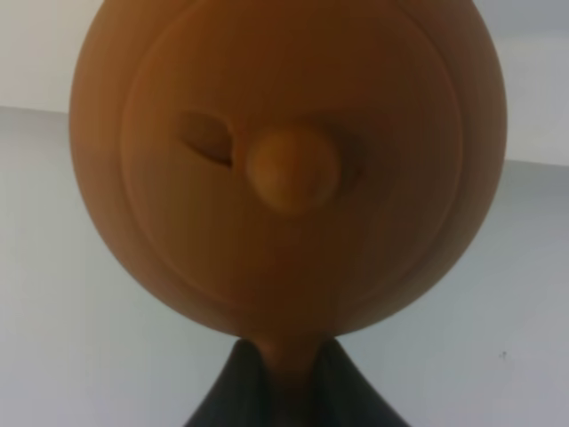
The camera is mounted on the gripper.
**Question:** Range to point column 144, row 352? (Unit: m) Return JSON.
**Answer:** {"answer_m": 0.317}

**Question:** How far away does point column 441, row 308 sit from the point where this was shot? (Unit: m) Return JSON.
**Answer:** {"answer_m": 0.304}

**Question:** What's the distance to point column 177, row 407 from the camera position? (Unit: m) Return JSON.
**Answer:** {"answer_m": 0.317}

